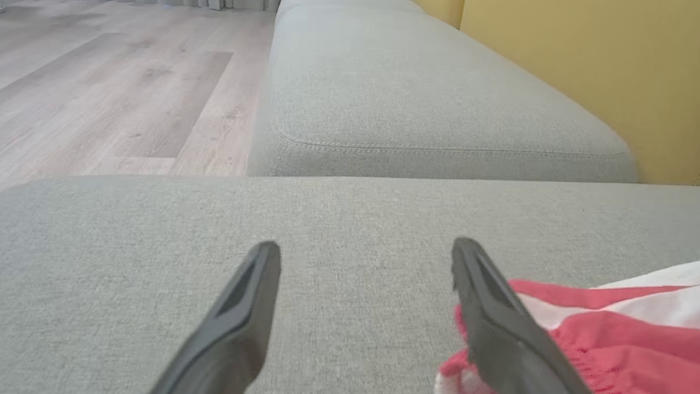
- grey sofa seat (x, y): [407, 97]
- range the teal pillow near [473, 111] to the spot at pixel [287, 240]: not in this picture
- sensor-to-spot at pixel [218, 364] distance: 72 millimeters
